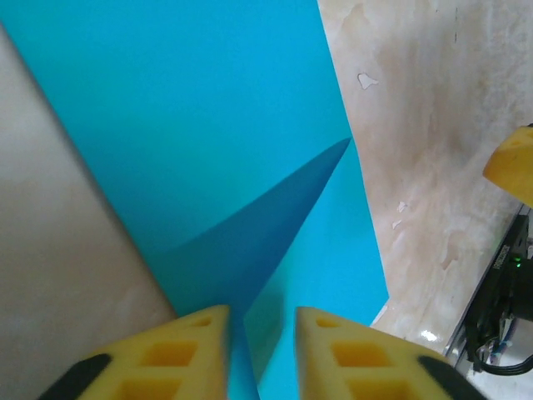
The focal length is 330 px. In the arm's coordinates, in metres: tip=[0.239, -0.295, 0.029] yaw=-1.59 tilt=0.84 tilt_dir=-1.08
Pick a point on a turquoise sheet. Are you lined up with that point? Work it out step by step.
Turquoise sheet: pixel (201, 108)
Spot straight below the gripper: (234, 308)
Gap right in the picture ~ -0.012 m
Gap up in the picture ~ 0.061 m
Picture right, in the arm's axes = (cos(yaw), sin(yaw)) = (cos(-1.59), sin(-1.59)) = (-0.019, -1.000)
Picture up, in the arm's axes = (-sin(yaw), cos(yaw)) = (1.000, -0.019)
Move = gap right * picture right + gap up * picture up = -0.012 * (-0.019, -1.000) + 0.061 * (1.000, -0.019) = (0.061, 0.011) m
New position = tip + move = (0.239, -0.295) + (0.061, 0.011) = (0.300, -0.284) m
Length of the move = sqrt(0.061**2 + 0.011**2) = 0.062 m
Lined up (within 0.02 m)? 0.062 >= 0.02, so no
